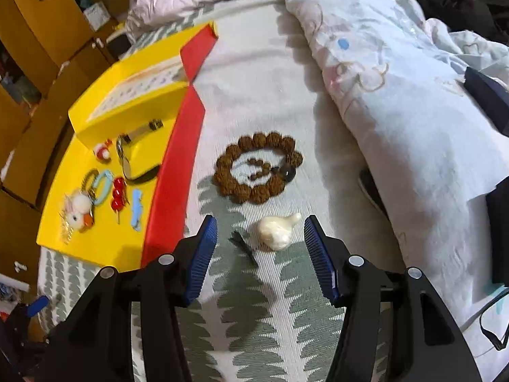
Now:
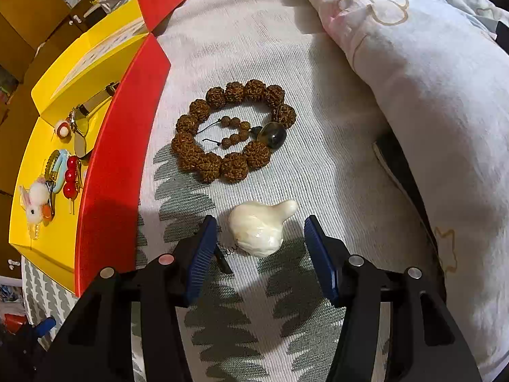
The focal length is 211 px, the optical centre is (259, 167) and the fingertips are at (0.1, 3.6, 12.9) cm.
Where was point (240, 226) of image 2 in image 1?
[264, 228]
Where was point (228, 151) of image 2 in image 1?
[255, 183]
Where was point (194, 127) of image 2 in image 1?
[230, 165]
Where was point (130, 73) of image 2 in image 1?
[180, 119]
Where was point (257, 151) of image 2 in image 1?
[276, 183]
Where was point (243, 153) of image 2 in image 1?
[266, 184]
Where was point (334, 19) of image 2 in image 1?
[332, 83]
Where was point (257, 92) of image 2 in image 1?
[275, 141]
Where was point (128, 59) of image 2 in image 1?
[172, 103]
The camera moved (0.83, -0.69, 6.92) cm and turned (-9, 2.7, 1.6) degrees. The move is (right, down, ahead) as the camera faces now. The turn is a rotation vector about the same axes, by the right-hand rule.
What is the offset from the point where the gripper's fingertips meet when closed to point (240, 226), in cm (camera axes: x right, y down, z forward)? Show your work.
In image 1: (264, 228)
Lens distortion: small
Without the rotation = (264, 228) rotated by (9, -2.7, -1.6) degrees = (255, 193)
Shift in y = 193 - 226 = -33 px
Pixels from centre = 193 - 167 = 26 px
Depth = (focal length * move down - pixels from centre * move ahead) / shift = (211 * (-0.69) - 26 * 6.92) / (-33) = (-145.59 - 179.92) / (-33) = -325.51 / (-33) = 9.9 cm
Right of the camera = (x - centre x) * depth / focal length = (240 - 259) * 9.9 / 211 = -0.9 cm
Down from the camera = (y - centre y) * depth / focal length = (226 - 167) * 9.9 / 211 = 2.8 cm
Offset = (right, down, depth) - fingertips = (-0.9, 2.8, 9.9) - (0.1, 3.6, 12.9) = (-1.0, -0.8, -3.0) cm
Between the fingers? maybe
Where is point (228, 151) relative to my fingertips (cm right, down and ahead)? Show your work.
In image 1: (255, 183)
Lens distortion: too large to triangulate
Estimated depth ~ 15.9 cm
Right of the camera = (x - centre x) * depth / focal length = (228 - 259) * 15.9 / 211 = -2.3 cm
Down from the camera = (y - centre y) * depth / focal length = (151 - 167) * 15.9 / 211 = -1.2 cm
Offset = (right, down, depth) - fingertips = (-2.3, -1.2, 15.9) - (0.1, 3.6, 12.9) = (-2.4, -4.8, 3.0) cm
Between the fingers? no
